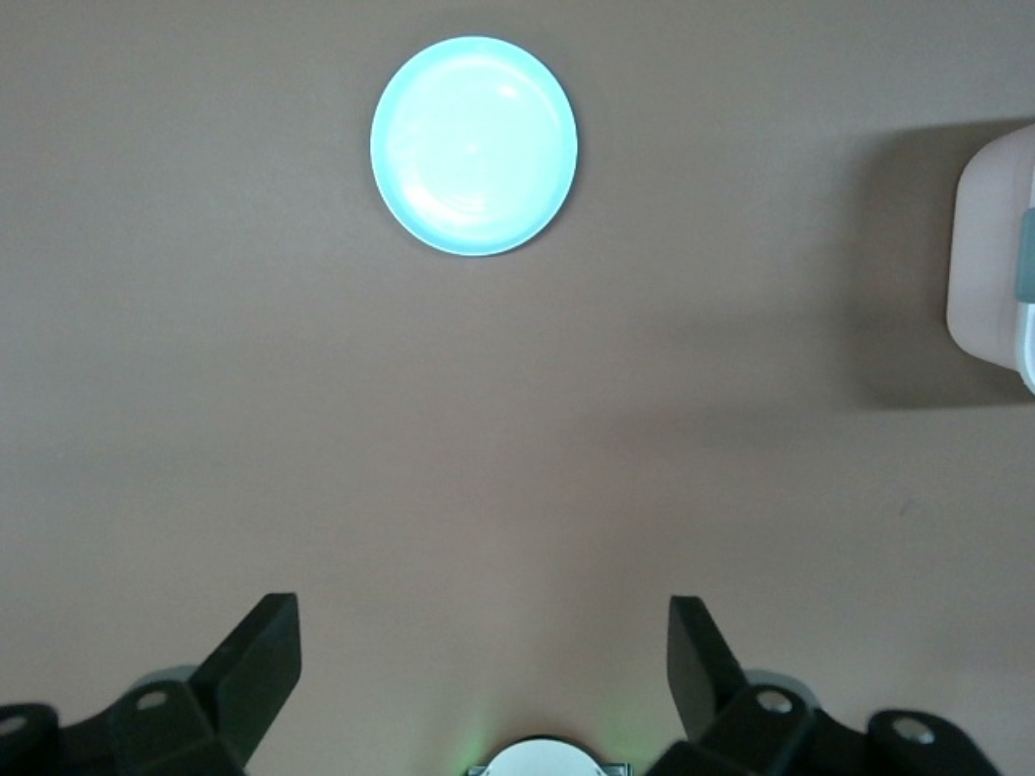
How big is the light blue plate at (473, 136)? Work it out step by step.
Actual span ≈ 18.4 cm
Edge pixels: (473, 37), (473, 254)
Span in the image = 254 - 37 = 217 px
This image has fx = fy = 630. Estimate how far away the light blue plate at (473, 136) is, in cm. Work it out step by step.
Depth = focal length · actual span / span in the image = 630 · 18.4 / 217 = 53.4 cm
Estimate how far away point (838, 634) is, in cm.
66.3
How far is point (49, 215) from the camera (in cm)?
60.5
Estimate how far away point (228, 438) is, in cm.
64.7
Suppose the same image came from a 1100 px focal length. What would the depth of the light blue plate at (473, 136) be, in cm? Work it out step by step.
Depth = focal length · actual span / span in the image = 1100 · 18.4 / 217 = 93.3 cm
